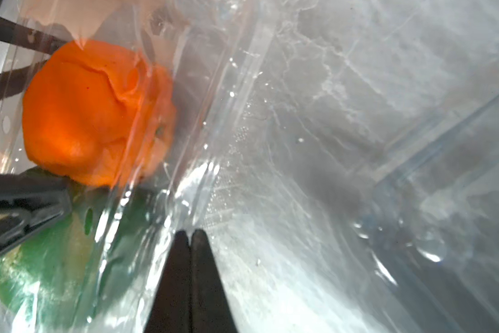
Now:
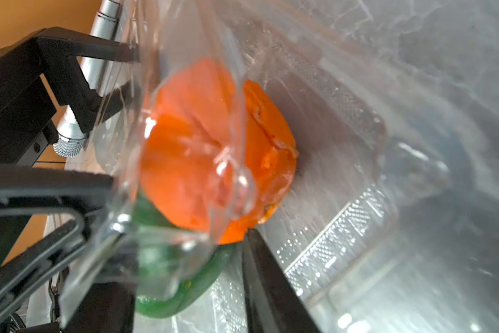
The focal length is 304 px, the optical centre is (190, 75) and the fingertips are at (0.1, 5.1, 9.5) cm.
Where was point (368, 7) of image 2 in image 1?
out of view
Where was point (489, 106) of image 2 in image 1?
[357, 70]
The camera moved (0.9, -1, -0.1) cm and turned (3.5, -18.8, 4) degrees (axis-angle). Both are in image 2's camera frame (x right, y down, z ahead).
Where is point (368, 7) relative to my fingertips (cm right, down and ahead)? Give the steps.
In image 1: out of view, so can't triangulate
Depth by eye ≈ 13.1 cm
Right of the camera ≈ 7.7 cm
Down from the camera ≈ -2.7 cm
Offset = (right, down, depth) - fingertips = (7.7, -2.7, 13.1) - (0.1, 5.1, 9.5) = (7.6, -7.8, 3.6) cm
Between the fingers? no
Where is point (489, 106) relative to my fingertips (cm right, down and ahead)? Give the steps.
In image 1: (357, 70)
Lens distortion: small
Without the rotation = (357, 70) rotated by (-3.5, 18.8, -4) degrees = (522, 71)
Parallax in y = 71 - 106 = -35 px
Pixels from centre = 71 - 75 = -4 px
Depth = (focal length · move down - pixels from centre · move ahead) / parallax = (304 · (-1) - (-4) · (-0.1)) / (-35) = (-304 - 0.4) / (-35) = -304.4 / (-35) = 8.7 cm
Right of the camera = (x - centre x) · depth / focal length = (489 - 190) · 8.7 / 304 = 8.6 cm
Down from the camera = (y - centre y) · depth / focal length = (106 - 75) · 8.7 / 304 = 0.9 cm
Offset = (right, down, depth) - fingertips = (8.6, 0.9, 8.7) - (0.1, 5.1, 9.5) = (8.5, -4.2, -0.8) cm
Between the fingers? no
